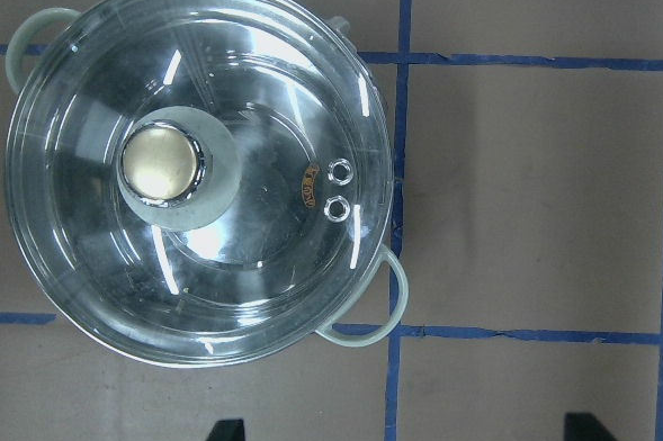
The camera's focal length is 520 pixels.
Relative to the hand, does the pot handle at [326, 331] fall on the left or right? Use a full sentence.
Compared with the jaws, the pot handle at [326, 331] is off to the left.
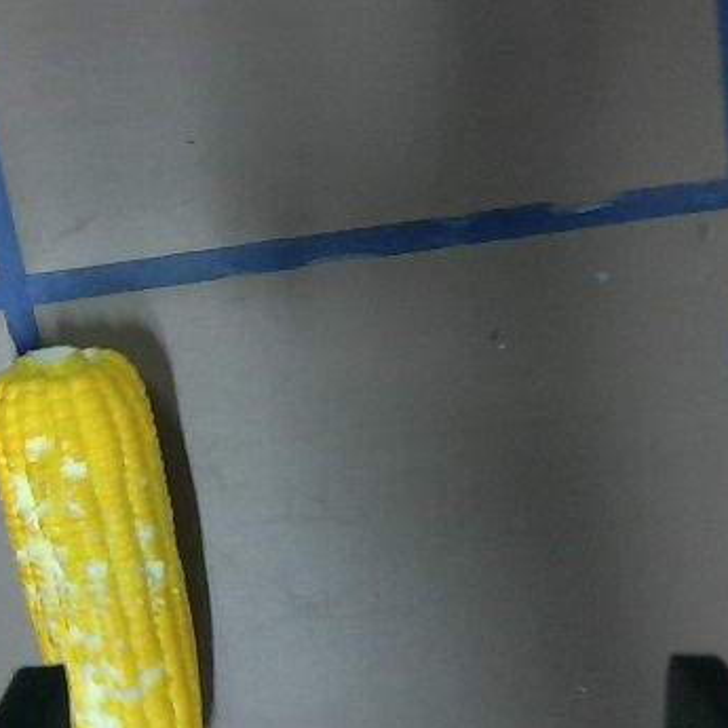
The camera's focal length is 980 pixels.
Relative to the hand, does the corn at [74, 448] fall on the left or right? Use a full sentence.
Compared with the jaws, the corn at [74, 448] is off to the left.
